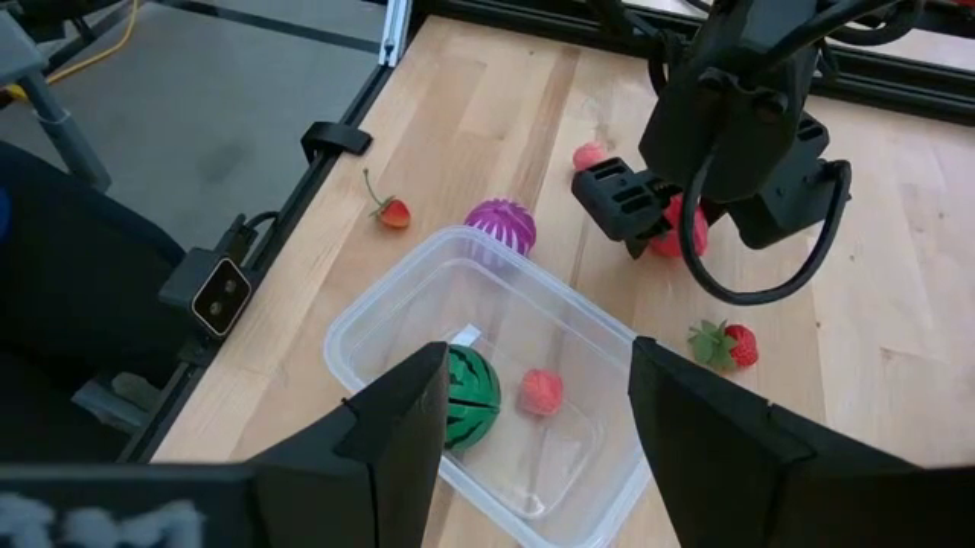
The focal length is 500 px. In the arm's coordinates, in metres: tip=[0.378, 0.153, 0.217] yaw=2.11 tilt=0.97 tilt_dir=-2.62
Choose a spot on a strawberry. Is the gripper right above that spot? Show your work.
Strawberry: at (724, 343)
Where the gripper would land: (496, 520)
Offset right in the picture ≈ 0.157 m
Offset up in the picture ≈ 0.108 m
Picture right, in the arm's axes = (cos(yaw), sin(yaw)) = (cos(2.11), sin(2.11)) = (-0.513, 0.858)
Picture up, in the arm's axes = (-sin(yaw), cos(yaw)) = (-0.858, -0.513)
Move = offset right × picture right + offset up × picture up = 0.157 × (-0.513, 0.858) + 0.108 × (-0.858, -0.513) = (-0.173, 0.079) m
New position = tip + move = (0.378, 0.153) + (-0.173, 0.079) = (0.205, 0.232) m
Length of the move = √((-0.173)² + 0.079²) = 0.190 m
Lined up (within 0.02 m)? 0.190 ≥ 0.02, so no
